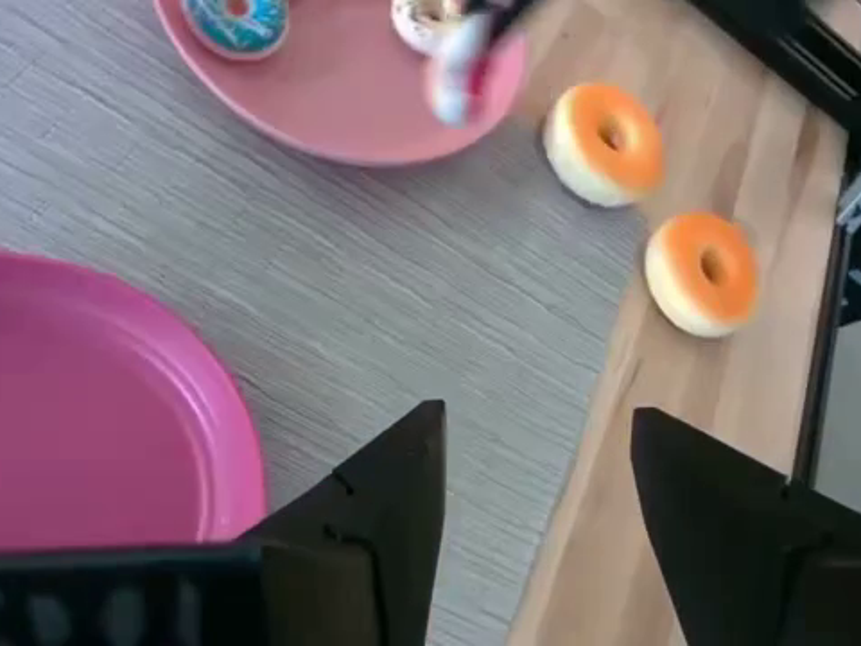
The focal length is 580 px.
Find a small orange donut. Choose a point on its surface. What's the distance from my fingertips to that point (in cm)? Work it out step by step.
Where the fingertips would meet: pixel (548, 431), depth: about 11.0 cm
Small orange donut: pixel (702, 279), depth: about 38.0 cm
Forward = object depth - fingertip depth = 38.0 - 11.0 = 27.0 cm
Right of the fingertips: about 12.6 cm
Down from the fingertips: about -5.2 cm
Distance = sqrt(forward^2 + right^2 + down^2) = sqrt(27.0^2 + 12.6^2 + (-5.2)^2) = 30.2 cm
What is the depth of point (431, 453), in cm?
9.0
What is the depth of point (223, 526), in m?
0.247
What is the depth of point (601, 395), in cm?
36.5
